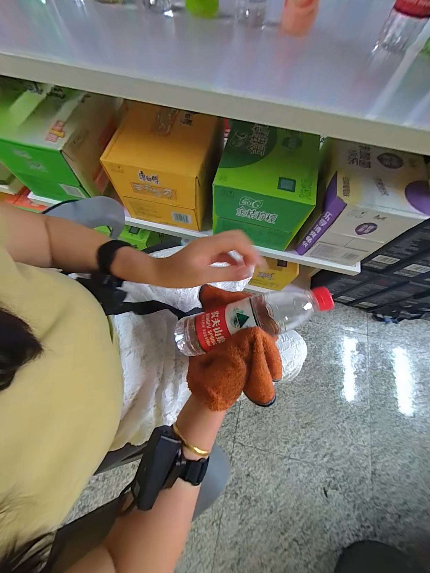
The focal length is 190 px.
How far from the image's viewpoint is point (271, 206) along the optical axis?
468 mm

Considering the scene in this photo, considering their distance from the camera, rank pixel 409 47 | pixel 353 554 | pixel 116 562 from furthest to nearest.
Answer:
1. pixel 353 554
2. pixel 409 47
3. pixel 116 562

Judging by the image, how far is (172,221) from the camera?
615mm

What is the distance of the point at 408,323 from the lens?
3.313 ft

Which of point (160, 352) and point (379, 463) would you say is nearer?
point (160, 352)

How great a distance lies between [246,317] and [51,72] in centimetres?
48.6

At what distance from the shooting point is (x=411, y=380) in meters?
0.92

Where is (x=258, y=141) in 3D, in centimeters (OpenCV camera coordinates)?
(11.4, -38.2, 49.9)

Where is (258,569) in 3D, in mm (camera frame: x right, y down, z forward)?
(161, 1042, 697)

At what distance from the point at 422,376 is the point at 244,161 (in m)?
1.29

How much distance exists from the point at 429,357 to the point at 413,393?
0.690ft

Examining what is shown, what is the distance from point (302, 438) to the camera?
32.25 inches

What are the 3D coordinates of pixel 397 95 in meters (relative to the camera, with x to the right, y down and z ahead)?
(0.385, -0.403, 0.400)

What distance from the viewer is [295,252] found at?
62.0 centimetres

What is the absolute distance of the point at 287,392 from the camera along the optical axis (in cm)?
87.4

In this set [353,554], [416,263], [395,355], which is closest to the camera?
[416,263]

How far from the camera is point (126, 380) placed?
324mm

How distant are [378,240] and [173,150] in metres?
0.57

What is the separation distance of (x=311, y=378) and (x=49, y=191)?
4.156 ft

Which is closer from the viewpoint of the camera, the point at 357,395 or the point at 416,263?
the point at 416,263

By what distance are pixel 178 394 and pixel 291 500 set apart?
32.66 inches

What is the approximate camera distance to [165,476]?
0.711ft
